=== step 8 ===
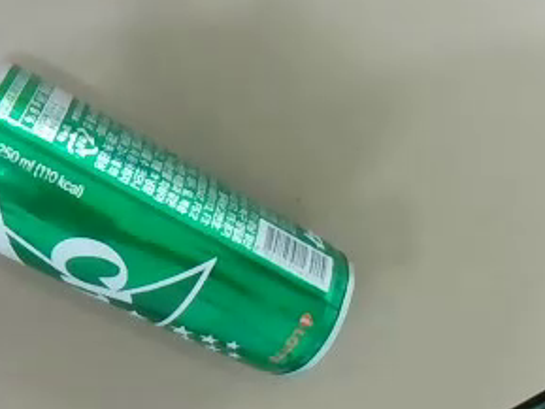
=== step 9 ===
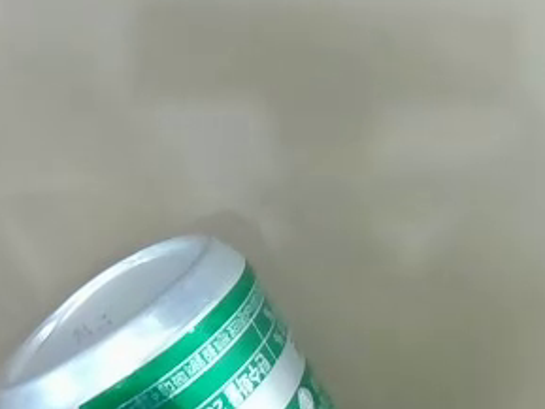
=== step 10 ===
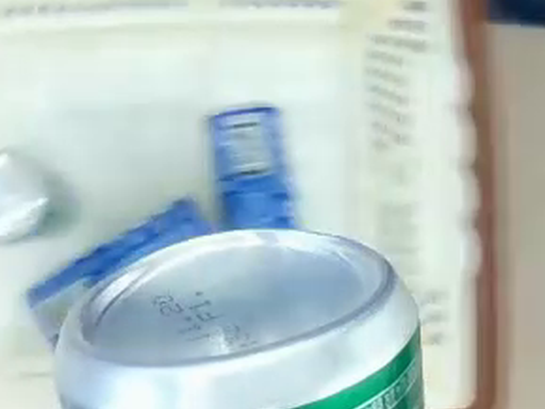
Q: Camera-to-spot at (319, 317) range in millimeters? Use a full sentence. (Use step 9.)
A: In camera coordinates, the spot at (319, 317) has a depth of 133 mm.
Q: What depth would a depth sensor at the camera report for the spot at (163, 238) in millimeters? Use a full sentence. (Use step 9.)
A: Looking through the camera, the spot at (163, 238) is about 124 mm away.
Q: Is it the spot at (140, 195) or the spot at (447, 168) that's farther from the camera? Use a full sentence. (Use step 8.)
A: From the camera's viewpoint, the farther of the spot at (140, 195) and the spot at (447, 168) is the spot at (447, 168).
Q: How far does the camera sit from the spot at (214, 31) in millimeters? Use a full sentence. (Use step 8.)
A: The estimated depth of the spot at (214, 31) from the camera is 223 mm.
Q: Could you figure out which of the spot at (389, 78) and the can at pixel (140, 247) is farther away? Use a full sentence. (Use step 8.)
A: Between the spot at (389, 78) and the can at pixel (140, 247), the greater distance from the camera belongs to the spot at (389, 78).
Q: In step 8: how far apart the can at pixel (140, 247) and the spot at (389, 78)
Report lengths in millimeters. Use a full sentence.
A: The distance of the can at pixel (140, 247) from the spot at (389, 78) is about 123 mm.
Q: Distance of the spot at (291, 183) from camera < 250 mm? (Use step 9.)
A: Yes.
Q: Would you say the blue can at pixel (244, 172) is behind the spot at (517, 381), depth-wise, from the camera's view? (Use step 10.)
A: No.
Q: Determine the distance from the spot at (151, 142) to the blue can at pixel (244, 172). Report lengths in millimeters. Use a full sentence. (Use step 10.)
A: Taking depth into account, the spot at (151, 142) and the blue can at pixel (244, 172) are 72 mm apart.
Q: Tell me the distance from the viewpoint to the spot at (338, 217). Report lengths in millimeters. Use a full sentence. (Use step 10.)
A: From the look of it, the spot at (338, 217) is 501 mm from the camera.
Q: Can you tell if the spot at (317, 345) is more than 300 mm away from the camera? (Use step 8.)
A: No.
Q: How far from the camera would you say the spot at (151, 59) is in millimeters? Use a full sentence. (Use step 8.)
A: From the look of it, the spot at (151, 59) is 217 mm from the camera.
